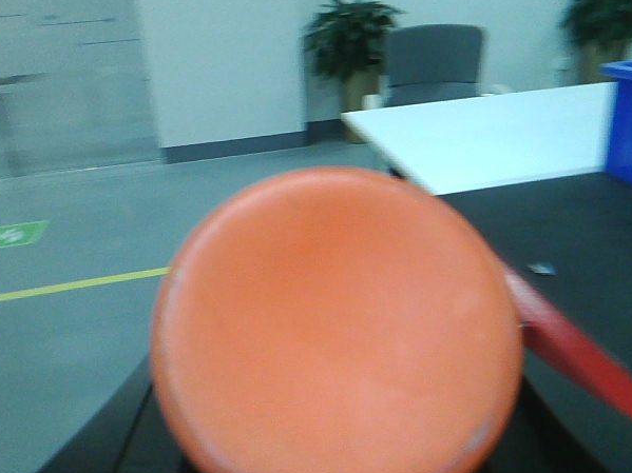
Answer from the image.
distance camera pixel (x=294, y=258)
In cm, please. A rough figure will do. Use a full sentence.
The distance between the camera and pixel (x=294, y=258) comes out to 8 cm.
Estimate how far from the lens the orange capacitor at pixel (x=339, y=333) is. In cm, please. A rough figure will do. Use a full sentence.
In this image, the depth of the orange capacitor at pixel (x=339, y=333) is roughly 7 cm.
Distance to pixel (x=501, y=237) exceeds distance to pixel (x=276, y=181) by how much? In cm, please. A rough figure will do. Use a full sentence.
Relative to the camera, pixel (x=501, y=237) is deeper than pixel (x=276, y=181) by 63 cm.
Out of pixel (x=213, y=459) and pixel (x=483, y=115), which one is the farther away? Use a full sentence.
Of the two, pixel (x=213, y=459) and pixel (x=483, y=115), the farther is pixel (x=483, y=115).
